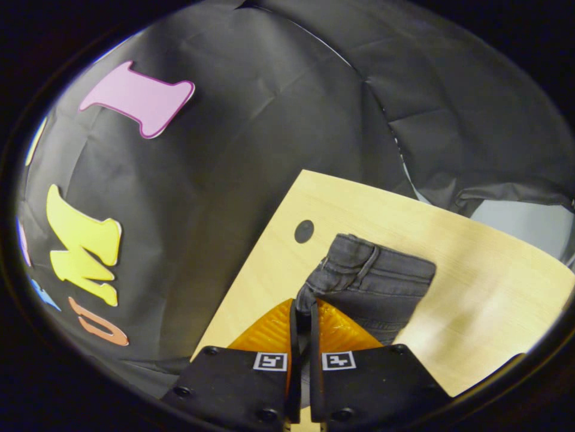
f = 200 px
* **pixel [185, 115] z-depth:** 33.2 cm
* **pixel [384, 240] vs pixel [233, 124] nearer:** pixel [384, 240]
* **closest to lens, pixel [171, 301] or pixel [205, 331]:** pixel [171, 301]
